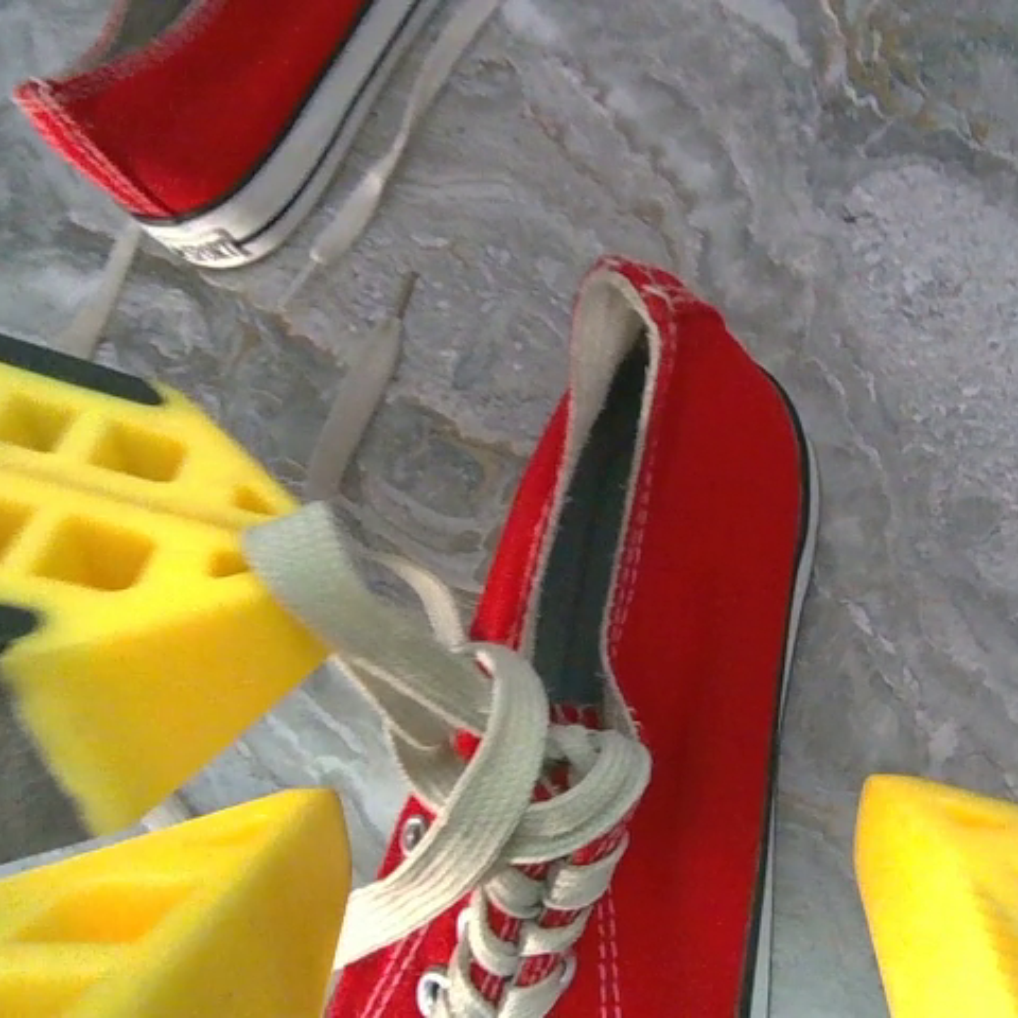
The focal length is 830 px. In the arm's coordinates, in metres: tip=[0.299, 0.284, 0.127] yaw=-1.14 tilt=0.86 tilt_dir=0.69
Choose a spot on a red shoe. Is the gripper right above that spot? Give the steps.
Red shoe: pixel (215, 115)
Spot straight below the gripper: (712, 826)
Error right in the image: about -0.133 m
Error up in the image: about 0.204 m
Image right, in the arm's axes = (cos(yaw), sin(yaw)) = (cos(-1.14), sin(-1.14)) = (0.418, -0.909)
Image up, in the arm's axes = (-sin(yaw), cos(yaw)) = (0.909, 0.418)
Move = error right * image right + error up * image up = -0.133 * (0.418, -0.909) + 0.204 * (0.909, 0.418) = (0.130, 0.206) m
New position = tip + move = (0.299, 0.284) + (0.130, 0.206) = (0.429, 0.490) m
Distance to move = sqrt(0.130^2 + 0.206^2) = 0.244 m
Lined up (within 0.02 m)? 0.244 >= 0.02, so no
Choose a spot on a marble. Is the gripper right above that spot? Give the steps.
Marble: pixel (978, 221)
Spot straight below the gripper: (712, 826)
Error right in the image: about 0.076 m
Error up in the image: about 0.147 m
Image right, in the arm's axes = (cos(yaw), sin(yaw)) = (cos(-1.14), sin(-1.14)) = (0.418, -0.909)
Image up, in the arm's axes = (-sin(yaw), cos(yaw)) = (0.909, 0.418)
Move = error right * image right + error up * image up = 0.076 * (0.418, -0.909) + 0.147 * (0.909, 0.418) = (0.165, -0.008) m
New position = tip + move = (0.299, 0.284) + (0.165, -0.008) = (0.464, 0.276) m
Distance to move = sqrt(0.165^2 + (-0.008)^2) = 0.165 m
Lined up (within 0.02 m)? 0.165 >= 0.02, so no
